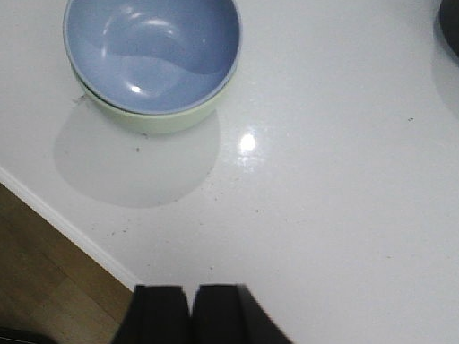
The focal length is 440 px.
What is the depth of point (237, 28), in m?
0.344
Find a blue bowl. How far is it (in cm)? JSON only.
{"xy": [152, 53], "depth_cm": 39.1}
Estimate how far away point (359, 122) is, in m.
0.394
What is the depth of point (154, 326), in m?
0.093
